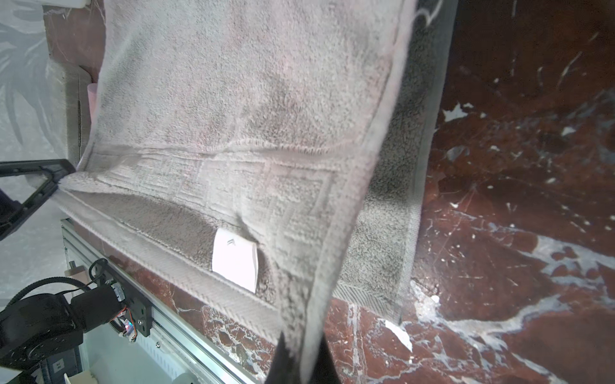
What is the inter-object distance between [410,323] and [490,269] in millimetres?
69

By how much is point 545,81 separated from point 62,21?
2.136 ft

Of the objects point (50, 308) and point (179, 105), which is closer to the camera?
point (179, 105)

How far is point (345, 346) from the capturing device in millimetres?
201

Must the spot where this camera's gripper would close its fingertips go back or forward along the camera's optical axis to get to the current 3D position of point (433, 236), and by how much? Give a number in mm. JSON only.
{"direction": "forward", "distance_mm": 58}

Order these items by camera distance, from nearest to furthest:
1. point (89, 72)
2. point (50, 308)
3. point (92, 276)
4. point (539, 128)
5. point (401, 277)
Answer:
1. point (539, 128)
2. point (401, 277)
3. point (50, 308)
4. point (89, 72)
5. point (92, 276)

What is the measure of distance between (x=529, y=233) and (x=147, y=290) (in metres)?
0.499

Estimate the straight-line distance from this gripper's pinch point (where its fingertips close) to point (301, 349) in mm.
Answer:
25

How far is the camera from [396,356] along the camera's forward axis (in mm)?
179

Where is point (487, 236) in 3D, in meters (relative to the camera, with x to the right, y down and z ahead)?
(0.120, 0.026, 0.138)

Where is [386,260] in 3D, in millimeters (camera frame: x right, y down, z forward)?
(66, 48, 165)

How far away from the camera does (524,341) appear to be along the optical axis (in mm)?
137

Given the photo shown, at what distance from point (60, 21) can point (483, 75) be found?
632 mm

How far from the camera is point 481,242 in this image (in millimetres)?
140

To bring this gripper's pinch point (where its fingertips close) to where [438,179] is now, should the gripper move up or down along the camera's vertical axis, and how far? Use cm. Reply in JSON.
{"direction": "up", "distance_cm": 5.9}

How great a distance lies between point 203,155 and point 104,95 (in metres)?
0.161

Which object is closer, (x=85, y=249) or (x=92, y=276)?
(x=92, y=276)

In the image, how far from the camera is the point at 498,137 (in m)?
0.128

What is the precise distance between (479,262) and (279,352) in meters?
0.144

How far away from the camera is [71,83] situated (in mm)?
341

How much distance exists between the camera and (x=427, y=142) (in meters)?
0.145

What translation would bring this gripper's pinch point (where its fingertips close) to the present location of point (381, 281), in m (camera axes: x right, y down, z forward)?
(0.065, 0.014, 0.075)

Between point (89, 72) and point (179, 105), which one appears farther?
point (89, 72)

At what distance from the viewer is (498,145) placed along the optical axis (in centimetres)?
12.8

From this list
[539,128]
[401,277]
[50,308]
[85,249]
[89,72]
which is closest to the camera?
[539,128]

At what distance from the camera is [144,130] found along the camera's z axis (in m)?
0.191

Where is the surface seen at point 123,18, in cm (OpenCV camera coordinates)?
(-17.2, -15.9, 21.1)
